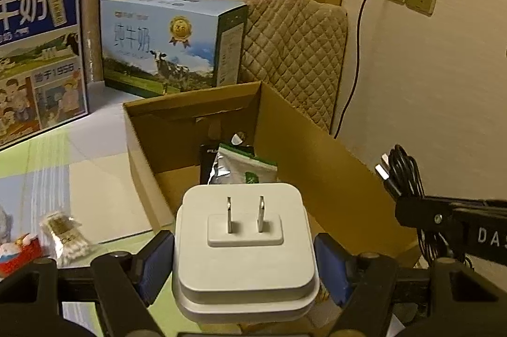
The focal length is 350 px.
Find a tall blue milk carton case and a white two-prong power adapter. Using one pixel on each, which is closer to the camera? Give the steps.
Tall blue milk carton case: at (19, 36), depth ≈ 45.4 cm
White two-prong power adapter: at (245, 264), depth ≈ 12.6 cm
Comparison: 12.6 < 45.4
Answer: white two-prong power adapter
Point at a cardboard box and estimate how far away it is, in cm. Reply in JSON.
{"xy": [165, 42], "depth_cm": 62.0}
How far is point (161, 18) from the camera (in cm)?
59.6
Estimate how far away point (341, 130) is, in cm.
108.8
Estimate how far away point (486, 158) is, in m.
0.667
